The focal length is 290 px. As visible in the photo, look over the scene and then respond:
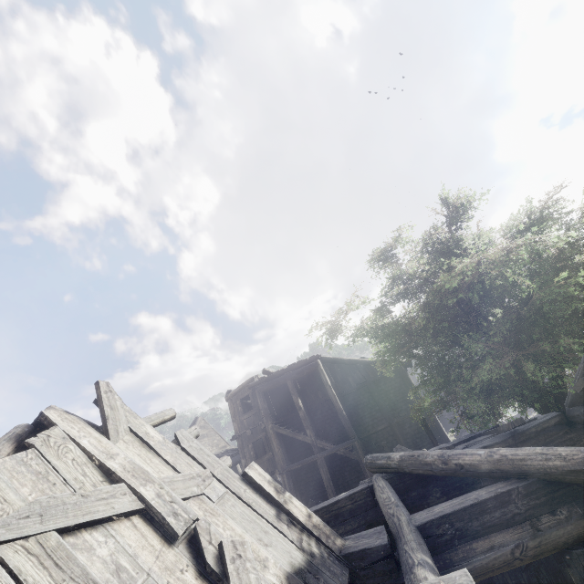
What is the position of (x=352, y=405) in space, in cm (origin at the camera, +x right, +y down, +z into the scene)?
(421, 788, 2027)

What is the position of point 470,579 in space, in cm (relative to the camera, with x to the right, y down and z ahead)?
(173, 279, 283)

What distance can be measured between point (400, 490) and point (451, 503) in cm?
227

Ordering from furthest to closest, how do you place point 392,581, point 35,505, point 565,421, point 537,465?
1. point 565,421
2. point 537,465
3. point 392,581
4. point 35,505

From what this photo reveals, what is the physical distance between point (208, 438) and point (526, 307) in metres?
24.7

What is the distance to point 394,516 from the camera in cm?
471

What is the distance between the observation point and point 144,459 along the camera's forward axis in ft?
13.5

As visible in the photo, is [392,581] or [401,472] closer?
[392,581]

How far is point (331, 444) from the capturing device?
691 inches

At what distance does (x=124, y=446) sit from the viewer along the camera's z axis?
4.15m

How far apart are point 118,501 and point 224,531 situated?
1.33 meters

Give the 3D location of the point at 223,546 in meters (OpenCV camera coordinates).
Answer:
(-0.77, 2.84, 3.26)

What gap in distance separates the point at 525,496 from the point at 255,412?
17.0 m

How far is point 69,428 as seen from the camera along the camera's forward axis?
3932 mm

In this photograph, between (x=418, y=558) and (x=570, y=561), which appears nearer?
(x=418, y=558)

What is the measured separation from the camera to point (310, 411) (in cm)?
2066

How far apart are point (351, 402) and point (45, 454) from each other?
63.1ft

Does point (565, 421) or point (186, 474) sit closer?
point (186, 474)

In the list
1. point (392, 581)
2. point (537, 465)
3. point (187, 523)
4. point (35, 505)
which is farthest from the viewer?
point (537, 465)

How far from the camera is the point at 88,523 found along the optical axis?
9.61ft

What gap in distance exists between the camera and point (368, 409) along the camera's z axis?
65.5ft

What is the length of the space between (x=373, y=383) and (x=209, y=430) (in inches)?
590

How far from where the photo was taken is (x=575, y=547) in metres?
4.03
